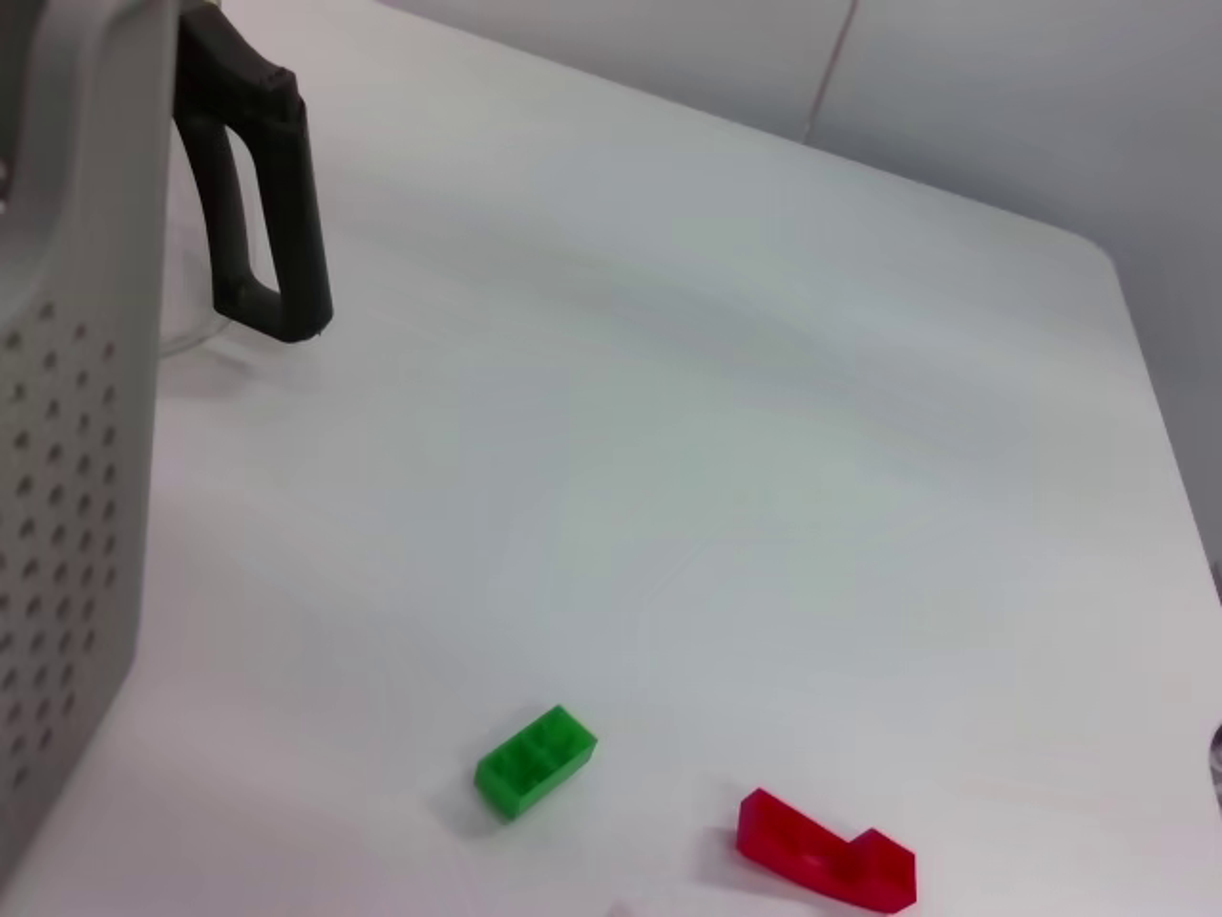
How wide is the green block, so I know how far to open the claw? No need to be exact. 18 mm
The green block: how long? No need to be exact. 33 mm
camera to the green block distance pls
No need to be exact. 315 mm
